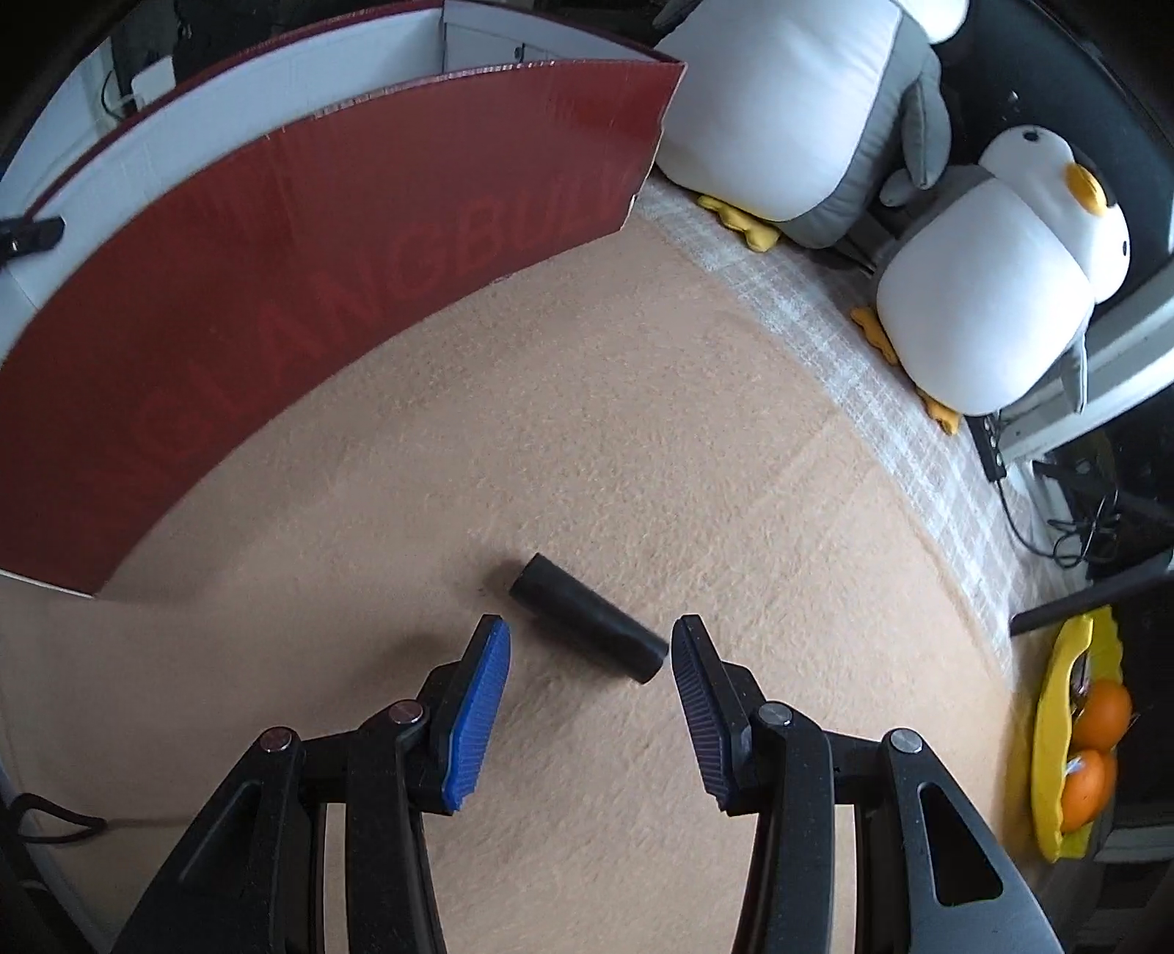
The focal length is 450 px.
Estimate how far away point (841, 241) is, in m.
0.252
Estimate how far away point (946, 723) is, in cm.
15.4
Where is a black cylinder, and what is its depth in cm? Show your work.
Pixel: (588, 618)
Endpoints: (520, 573), (659, 669)
Apparent size = √((659 − 520)² + (669 − 573)²) = 169 px
Physical size ≈ 4.8 cm
Depth = focal length × physical size / apparent size = 450 × 4.8 / 169 = 12.8 cm
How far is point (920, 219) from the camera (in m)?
0.170
